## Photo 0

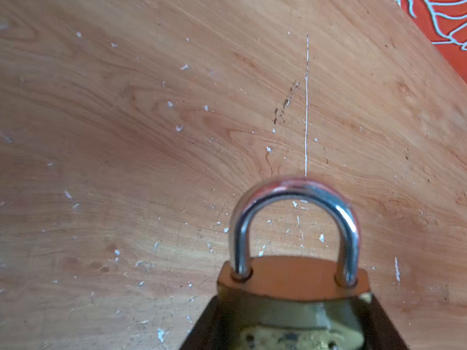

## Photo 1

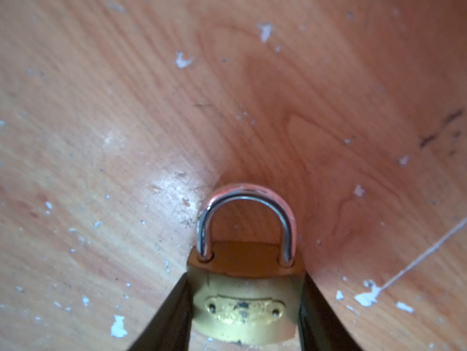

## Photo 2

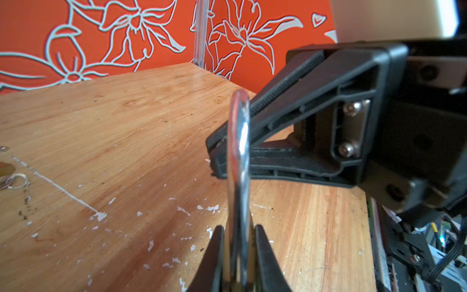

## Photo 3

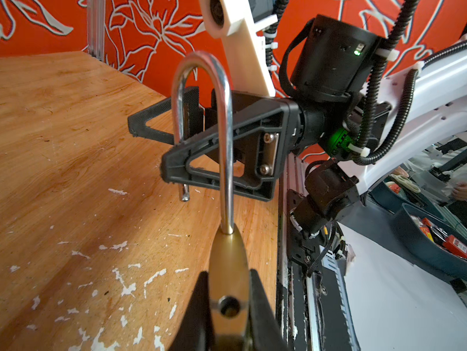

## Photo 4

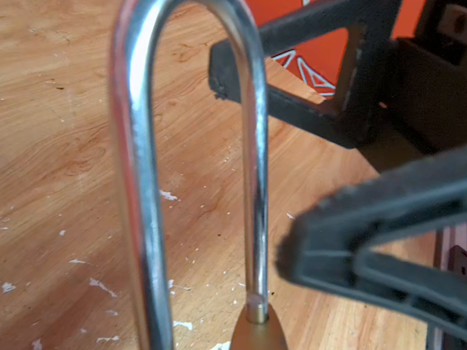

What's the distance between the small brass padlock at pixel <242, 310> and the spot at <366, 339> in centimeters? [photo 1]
9 centimeters.

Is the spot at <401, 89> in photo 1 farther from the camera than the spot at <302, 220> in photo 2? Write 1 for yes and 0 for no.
0

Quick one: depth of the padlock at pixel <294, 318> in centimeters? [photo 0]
7 centimeters.

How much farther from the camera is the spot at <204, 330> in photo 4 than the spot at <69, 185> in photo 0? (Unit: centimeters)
8 centimeters.

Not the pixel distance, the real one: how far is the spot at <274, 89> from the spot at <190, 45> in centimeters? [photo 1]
3 centimeters.

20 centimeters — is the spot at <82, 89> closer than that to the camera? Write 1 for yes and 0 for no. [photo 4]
0

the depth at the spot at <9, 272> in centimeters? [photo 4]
23 centimeters.

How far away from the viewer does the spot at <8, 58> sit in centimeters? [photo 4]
37 centimeters.

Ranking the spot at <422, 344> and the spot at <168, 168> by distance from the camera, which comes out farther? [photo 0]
The spot at <422, 344>.

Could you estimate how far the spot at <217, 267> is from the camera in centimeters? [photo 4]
29 centimeters.

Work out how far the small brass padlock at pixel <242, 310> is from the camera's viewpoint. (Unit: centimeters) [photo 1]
8 centimeters.

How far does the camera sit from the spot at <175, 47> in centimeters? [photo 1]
6 centimeters.

